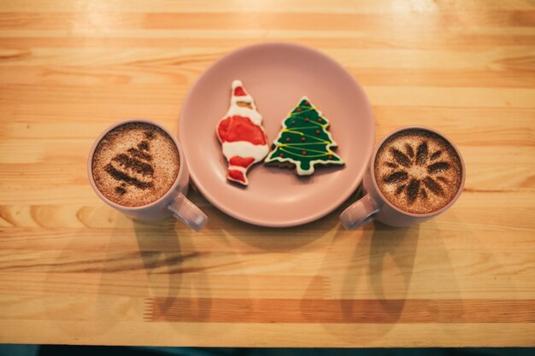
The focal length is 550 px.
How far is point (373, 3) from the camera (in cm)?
66.2
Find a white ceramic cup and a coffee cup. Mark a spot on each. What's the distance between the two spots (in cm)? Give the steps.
White ceramic cup: at (382, 203), depth ≈ 50.4 cm
Coffee cup: at (143, 172), depth ≈ 51.5 cm
Offset across the image ≈ 22.3 cm
Depth offset = 51.5 - 50.4 = 1.1 cm
Straight-line distance = sqrt(offset across the image^2 + depth offset^2) = sqrt(22.3^2 + 1.1^2) = 22.3 cm
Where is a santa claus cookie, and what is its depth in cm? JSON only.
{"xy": [242, 135], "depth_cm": 58.1}
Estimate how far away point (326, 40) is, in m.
0.645
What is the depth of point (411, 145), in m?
0.523
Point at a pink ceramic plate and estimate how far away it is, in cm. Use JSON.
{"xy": [274, 103], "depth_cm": 61.5}
